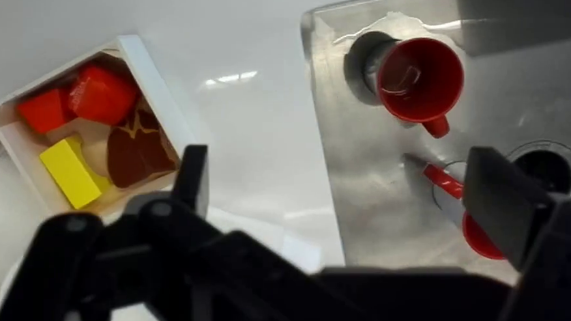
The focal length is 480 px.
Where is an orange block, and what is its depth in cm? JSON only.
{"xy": [46, 111], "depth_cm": 41.1}
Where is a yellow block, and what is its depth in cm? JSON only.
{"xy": [72, 174], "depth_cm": 42.3}
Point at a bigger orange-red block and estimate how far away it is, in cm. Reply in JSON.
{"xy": [104, 94], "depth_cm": 39.6}
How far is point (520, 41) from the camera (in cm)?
56.9
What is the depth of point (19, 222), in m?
0.476
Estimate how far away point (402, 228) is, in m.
0.604
